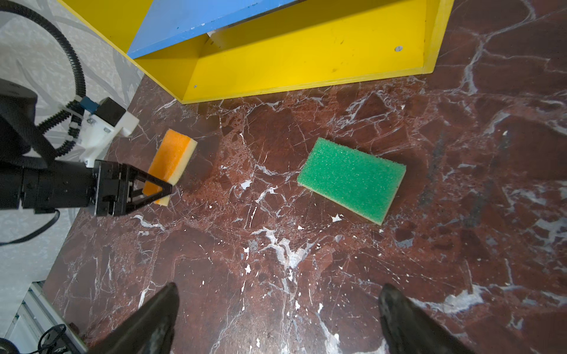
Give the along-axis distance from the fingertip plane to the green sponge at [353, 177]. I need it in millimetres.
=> 158 mm
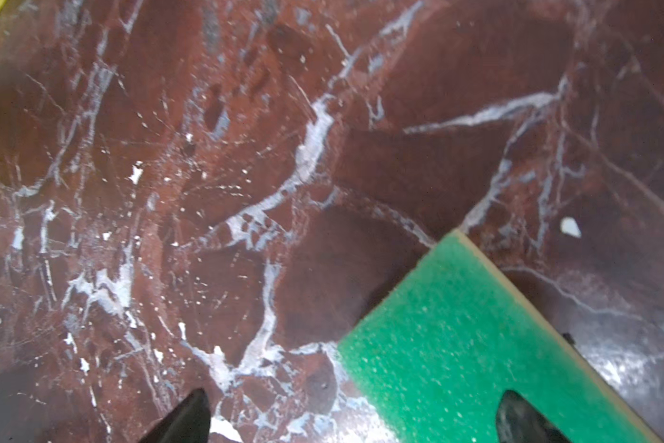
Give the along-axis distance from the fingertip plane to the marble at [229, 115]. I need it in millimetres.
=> 124 mm
